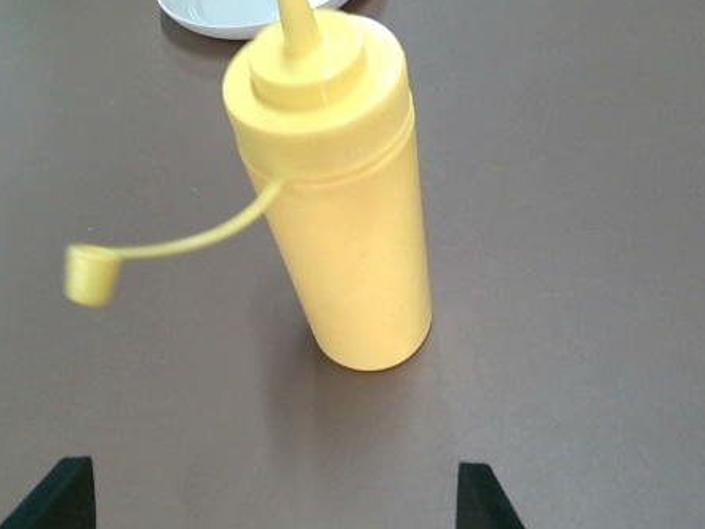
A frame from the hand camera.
Input: to get to the yellow cylinder at (315,93), which way does the gripper go and how far on each axis
Options: right: 0.9 cm; up: 10.4 cm; forward: 3.1 cm | right: 0.9 cm; down: 10.4 cm; forward: 3.1 cm
Output: right: 0.9 cm; up: 10.4 cm; forward: 3.1 cm
